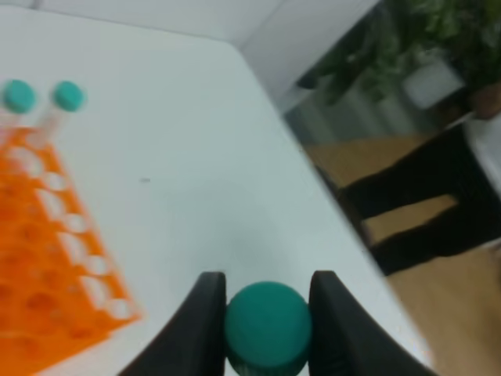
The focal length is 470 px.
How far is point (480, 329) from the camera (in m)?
2.85
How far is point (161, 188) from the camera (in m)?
0.52
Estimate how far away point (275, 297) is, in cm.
11.3
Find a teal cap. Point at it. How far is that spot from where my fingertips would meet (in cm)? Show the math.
Where the fingertips would meet: at (268, 306), depth ≈ 12.4 cm
Teal cap: at (268, 325), depth ≈ 10.8 cm
Forward = object depth − fingertip depth = 10.8 − 12.4 = -1.6 cm
Right of the fingertips ≈ 0.0 cm
Down from the fingertips ≈ 0.0 cm
Total distance = √(forward² + right² + down²) = √((-1.6)² + 0.0² + 0.0²) = 1.6 cm
